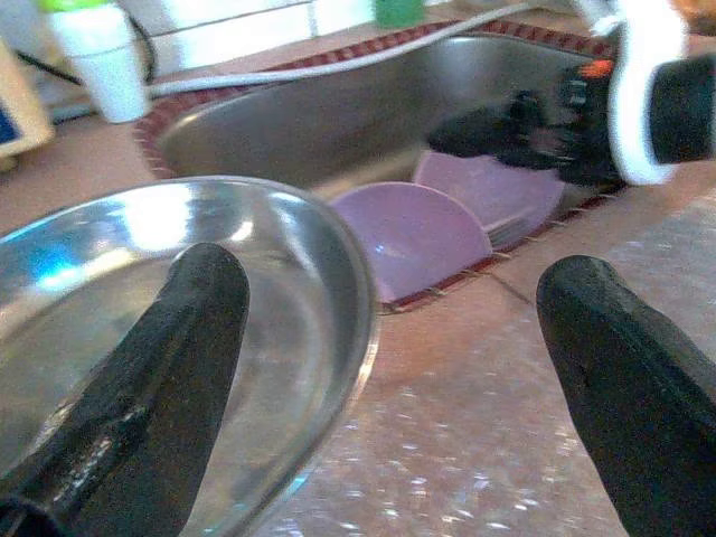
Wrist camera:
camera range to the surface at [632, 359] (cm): 7.0
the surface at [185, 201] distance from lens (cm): 21.3
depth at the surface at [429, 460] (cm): 14.2
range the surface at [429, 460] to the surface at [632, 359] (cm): 8.8
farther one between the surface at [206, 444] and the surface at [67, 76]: surface at [67, 76]
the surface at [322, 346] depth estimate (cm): 17.9
